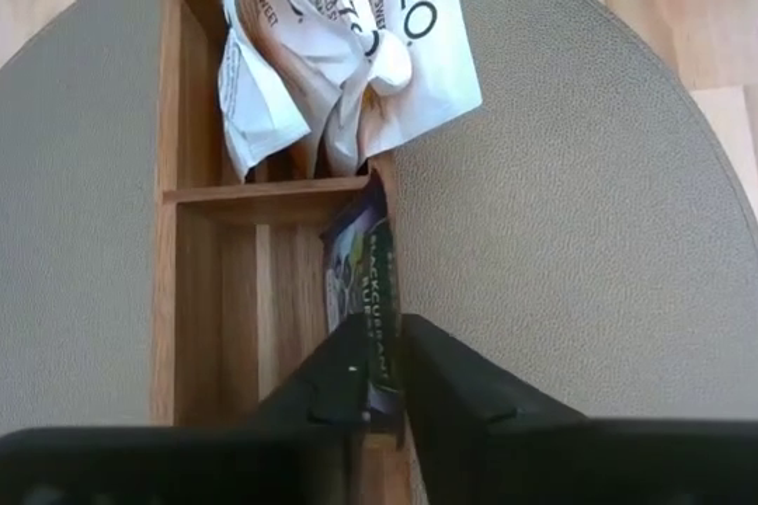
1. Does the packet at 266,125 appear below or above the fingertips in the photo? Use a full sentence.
The packet at 266,125 appears above the fingertips in the photo.
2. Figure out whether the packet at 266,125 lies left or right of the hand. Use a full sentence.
With respect to the fingers, the packet at 266,125 is located on the left.
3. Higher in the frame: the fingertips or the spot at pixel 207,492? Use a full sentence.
The fingertips are higher in the frame.
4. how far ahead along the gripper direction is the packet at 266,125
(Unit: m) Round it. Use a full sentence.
The gripper's remaining advance to be level with the packet at 266,125 is 0.03 metres.
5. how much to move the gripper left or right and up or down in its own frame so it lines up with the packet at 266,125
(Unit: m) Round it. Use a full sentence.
The alignment correction needed for the packet at 266,125 in gripper coordinates is 0.03 metres to the left and 0.05 metres up.
